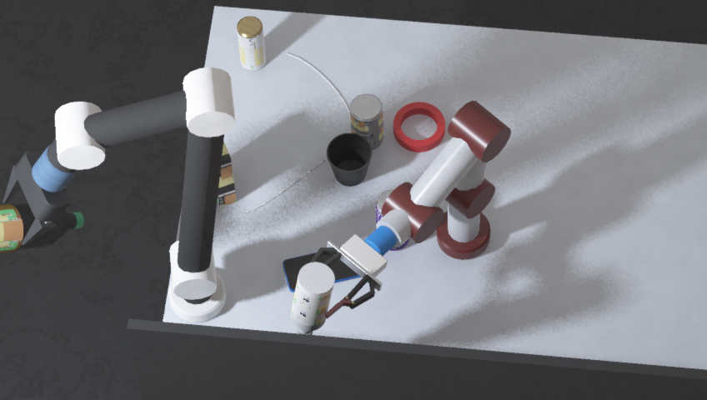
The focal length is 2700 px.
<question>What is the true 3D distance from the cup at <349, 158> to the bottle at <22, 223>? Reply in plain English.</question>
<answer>About 0.80 metres apart.</answer>
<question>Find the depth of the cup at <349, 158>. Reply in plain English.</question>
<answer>That's 5.48 metres.</answer>
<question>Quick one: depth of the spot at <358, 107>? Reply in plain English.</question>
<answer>I'd say 5.40 metres.</answer>
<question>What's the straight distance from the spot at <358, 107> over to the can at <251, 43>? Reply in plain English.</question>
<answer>That's roughly 0.28 metres.</answer>
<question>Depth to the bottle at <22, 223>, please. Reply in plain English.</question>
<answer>4.97 metres, roughly.</answer>
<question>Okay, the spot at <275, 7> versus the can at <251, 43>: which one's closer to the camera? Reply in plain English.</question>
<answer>The can at <251, 43>, I think.</answer>
